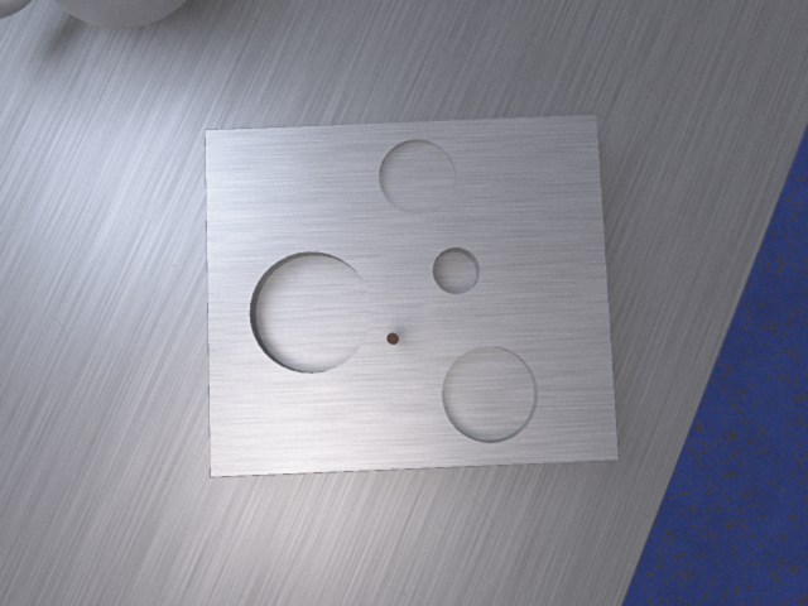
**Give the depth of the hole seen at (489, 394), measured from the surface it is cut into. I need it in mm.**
Around 7 mm.

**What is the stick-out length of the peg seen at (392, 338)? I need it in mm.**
Around 27 mm.

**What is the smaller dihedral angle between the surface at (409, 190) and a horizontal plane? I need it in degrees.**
Around 0°.

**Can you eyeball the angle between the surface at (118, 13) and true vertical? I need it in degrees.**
Around 0°.

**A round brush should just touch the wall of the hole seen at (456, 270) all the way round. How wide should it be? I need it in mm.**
Around 20 mm.

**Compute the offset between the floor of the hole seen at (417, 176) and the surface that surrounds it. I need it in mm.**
Around 4 mm.

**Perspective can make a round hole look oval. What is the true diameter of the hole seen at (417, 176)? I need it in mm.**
Around 33 mm.

